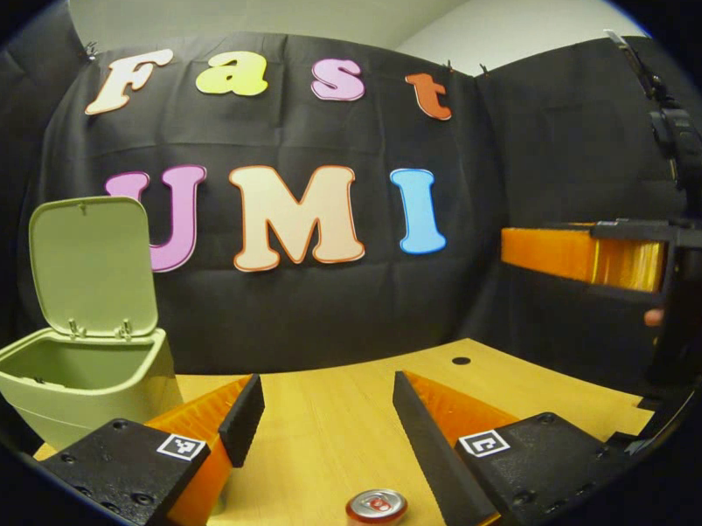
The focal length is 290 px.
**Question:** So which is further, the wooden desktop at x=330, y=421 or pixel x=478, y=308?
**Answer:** Pixel x=478, y=308.

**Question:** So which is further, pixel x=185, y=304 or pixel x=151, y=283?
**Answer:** Pixel x=185, y=304.

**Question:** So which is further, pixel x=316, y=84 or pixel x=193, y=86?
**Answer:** Pixel x=316, y=84.

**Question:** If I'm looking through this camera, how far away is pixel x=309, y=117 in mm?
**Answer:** 697 millimetres.

